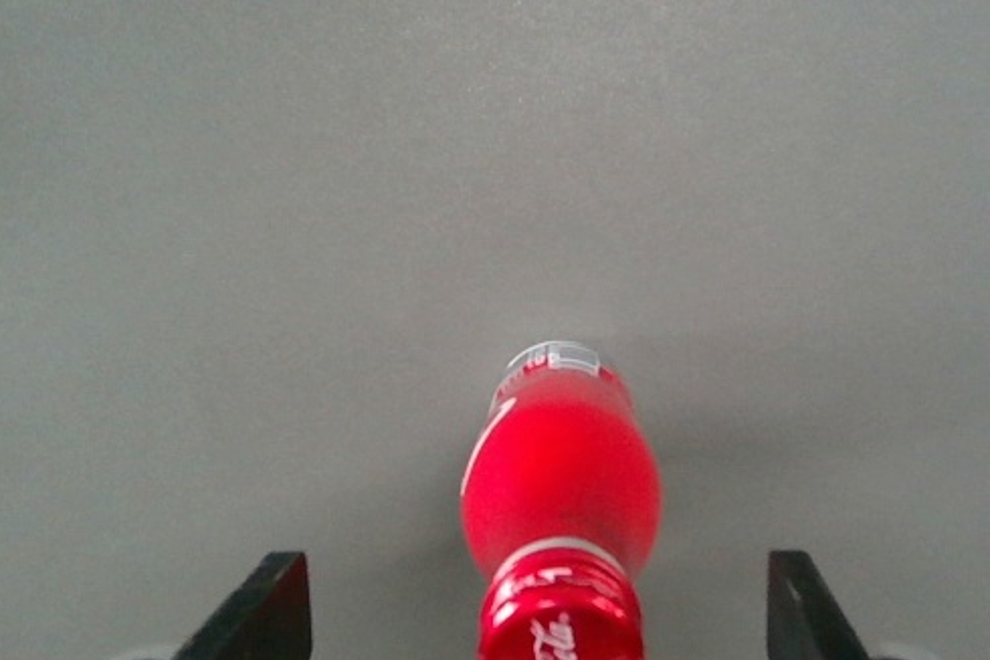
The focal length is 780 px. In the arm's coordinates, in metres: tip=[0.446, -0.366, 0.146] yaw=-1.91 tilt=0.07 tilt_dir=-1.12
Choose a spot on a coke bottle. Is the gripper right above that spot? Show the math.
Coke bottle: pixel (556, 489)
Where the gripper would land: (530, 564)
Gap right in the picture ~ 0.006 m
Gap up in the picture ~ 0.013 m
Picture right, in the arm's axes = (cos(yaw), sin(yaw)) = (cos(-1.91), sin(-1.91)) = (-0.333, -0.943)
Picture up, in the arm's axes = (-sin(yaw), cos(yaw)) = (0.943, -0.333)
Move = gap right * picture right + gap up * picture up = 0.006 * (-0.333, -0.943) + 0.013 * (0.943, -0.333) = (0.010, -0.010) m
Target = tip + move = (0.446, -0.366) + (0.010, -0.010) = (0.456, -0.376) m
Length of the move = sqrt(0.010**2 + (-0.010)**2) = 0.014 m
Lined up (within 0.02 m)? 0.014 < 0.02, so yes
